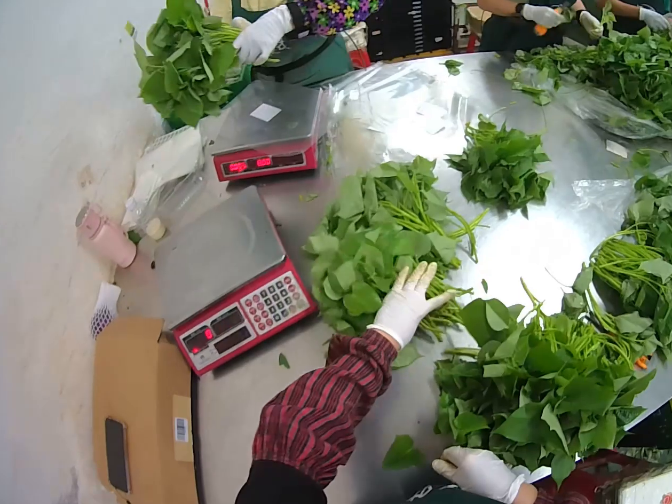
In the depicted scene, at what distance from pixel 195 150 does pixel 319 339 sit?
804mm

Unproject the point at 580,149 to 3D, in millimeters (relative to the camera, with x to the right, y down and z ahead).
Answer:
(713, -312, 740)

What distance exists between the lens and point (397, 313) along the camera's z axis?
1.638 feet

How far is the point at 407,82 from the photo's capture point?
3.223 feet

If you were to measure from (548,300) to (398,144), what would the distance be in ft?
1.816

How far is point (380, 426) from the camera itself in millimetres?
646

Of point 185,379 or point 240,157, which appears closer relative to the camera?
point 185,379

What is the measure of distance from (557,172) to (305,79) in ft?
2.833

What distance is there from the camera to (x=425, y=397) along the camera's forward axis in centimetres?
53.3

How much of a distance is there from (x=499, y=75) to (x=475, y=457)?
1.136m

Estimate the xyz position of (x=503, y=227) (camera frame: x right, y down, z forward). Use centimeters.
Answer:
(37.1, -5.5, 66.1)

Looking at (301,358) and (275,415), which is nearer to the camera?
(275,415)

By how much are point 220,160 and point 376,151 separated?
435 millimetres

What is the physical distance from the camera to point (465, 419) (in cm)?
40.6

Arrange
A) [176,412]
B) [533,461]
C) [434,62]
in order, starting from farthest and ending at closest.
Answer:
[434,62]
[176,412]
[533,461]

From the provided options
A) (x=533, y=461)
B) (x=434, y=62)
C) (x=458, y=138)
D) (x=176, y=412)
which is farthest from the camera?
(x=434, y=62)

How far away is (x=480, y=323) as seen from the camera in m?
0.471

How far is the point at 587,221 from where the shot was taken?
603 mm

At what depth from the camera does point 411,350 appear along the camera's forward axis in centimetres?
57.7

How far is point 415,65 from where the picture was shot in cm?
103.8

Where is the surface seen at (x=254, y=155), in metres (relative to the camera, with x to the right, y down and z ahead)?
(-0.221, -0.247, 0.817)

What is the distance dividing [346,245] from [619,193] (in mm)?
720

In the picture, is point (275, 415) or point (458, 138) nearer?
point (275, 415)
